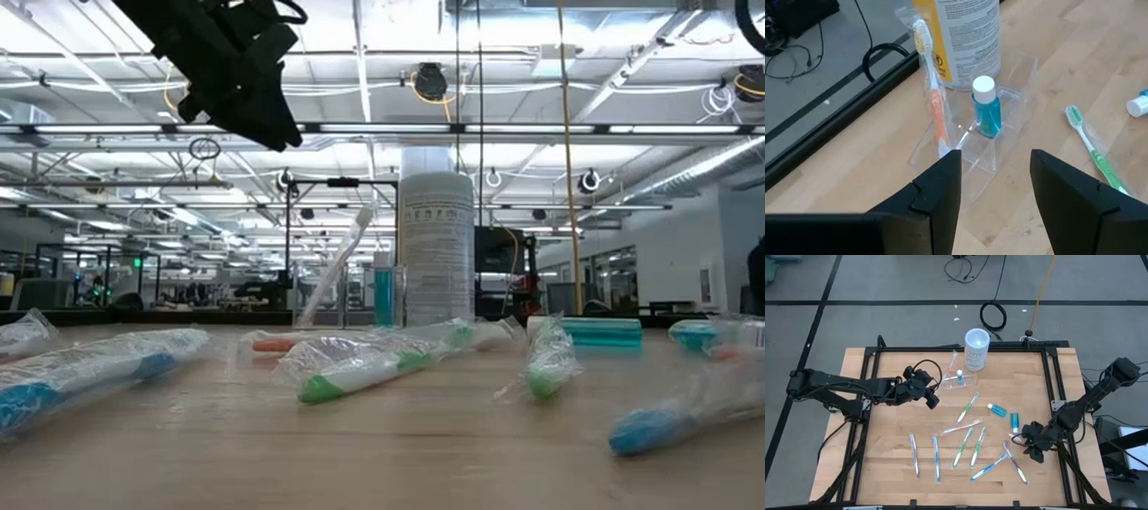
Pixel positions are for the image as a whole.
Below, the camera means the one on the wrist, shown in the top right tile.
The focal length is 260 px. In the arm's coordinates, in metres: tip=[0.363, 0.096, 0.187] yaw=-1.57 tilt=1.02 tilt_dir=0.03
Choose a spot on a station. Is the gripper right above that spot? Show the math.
Station: pixel (976, 129)
Spot straight below the gripper: (993, 251)
Offset right in the picture: about -0.014 m
Offset up in the picture: about 0.145 m
Picture right, in the arm's axes = (cos(yaw), sin(yaw)) = (cos(-1.57), sin(-1.57)) = (0.001, -1.000)
Picture up, in the arm's axes = (-sin(yaw), cos(yaw)) = (1.000, 0.001)
Move = offset right * picture right + offset up * picture up = -0.014 * (0.001, -1.000) + 0.145 * (1.000, 0.001) = (0.145, 0.014) m
New position = tip + move = (0.363, 0.096) + (0.145, 0.014) = (0.508, 0.110) m
Length of the move = sqrt(0.145^2 + 0.014^2) = 0.146 m
Lined up (within 0.02 m)? 0.146 >= 0.02, so no
